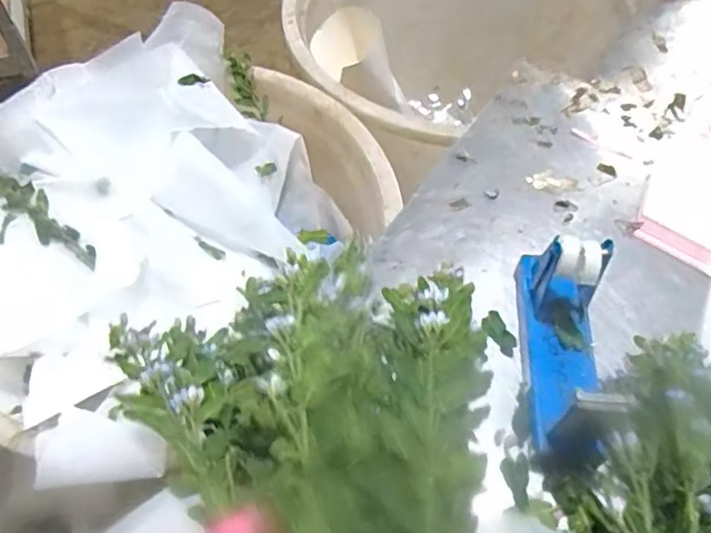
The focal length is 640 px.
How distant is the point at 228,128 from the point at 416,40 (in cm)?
67.1

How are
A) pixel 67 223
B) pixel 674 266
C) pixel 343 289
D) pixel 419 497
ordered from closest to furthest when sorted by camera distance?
pixel 419 497 < pixel 343 289 < pixel 674 266 < pixel 67 223

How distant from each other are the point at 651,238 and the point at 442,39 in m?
0.99

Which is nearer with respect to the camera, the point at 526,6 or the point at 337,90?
the point at 337,90

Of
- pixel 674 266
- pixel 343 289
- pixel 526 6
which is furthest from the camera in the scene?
pixel 526 6

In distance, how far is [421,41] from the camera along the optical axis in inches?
59.41

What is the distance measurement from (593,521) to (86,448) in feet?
1.74

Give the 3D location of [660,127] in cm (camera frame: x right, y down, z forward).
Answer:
(35.3, -16.0, 74.6)

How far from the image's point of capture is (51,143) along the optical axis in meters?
1.01

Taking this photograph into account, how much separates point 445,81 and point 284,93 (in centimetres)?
65.8

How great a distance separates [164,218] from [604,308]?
2.286 feet

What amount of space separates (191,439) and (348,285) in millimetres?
179

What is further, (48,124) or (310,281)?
(48,124)

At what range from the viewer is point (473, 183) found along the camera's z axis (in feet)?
2.30

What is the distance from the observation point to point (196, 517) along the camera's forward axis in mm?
516

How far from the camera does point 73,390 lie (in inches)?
33.11

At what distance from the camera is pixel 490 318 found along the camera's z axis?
2.025 feet

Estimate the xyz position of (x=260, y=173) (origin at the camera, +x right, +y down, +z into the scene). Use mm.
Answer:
(-156, -152, 1046)

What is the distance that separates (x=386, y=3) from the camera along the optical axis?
140.9 centimetres

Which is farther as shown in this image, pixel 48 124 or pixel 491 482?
pixel 48 124

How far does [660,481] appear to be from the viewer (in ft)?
1.62

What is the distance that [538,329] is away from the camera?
1.920ft

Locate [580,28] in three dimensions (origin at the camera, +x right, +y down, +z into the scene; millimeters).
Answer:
(506, -535, 1443)
